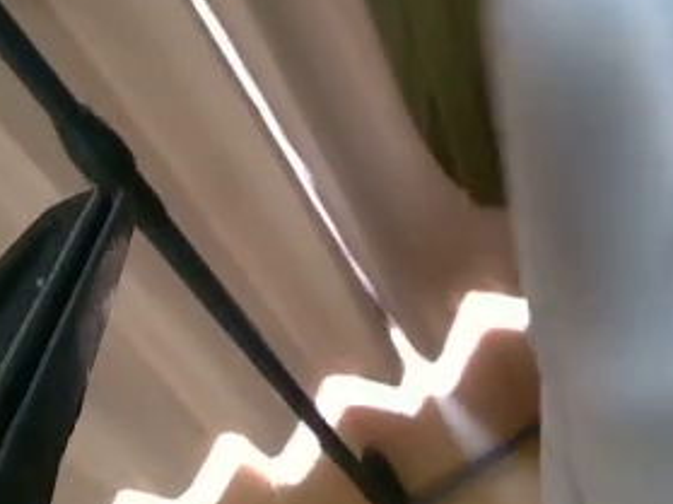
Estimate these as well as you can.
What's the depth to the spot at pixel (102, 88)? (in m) 0.72 m.
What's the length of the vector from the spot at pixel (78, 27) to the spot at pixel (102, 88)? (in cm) 6 cm.
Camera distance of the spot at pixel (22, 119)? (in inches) 28 in.
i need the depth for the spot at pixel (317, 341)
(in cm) 106 cm.
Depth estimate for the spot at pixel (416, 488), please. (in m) 1.16 m.
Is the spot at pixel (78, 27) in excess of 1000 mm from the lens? No.
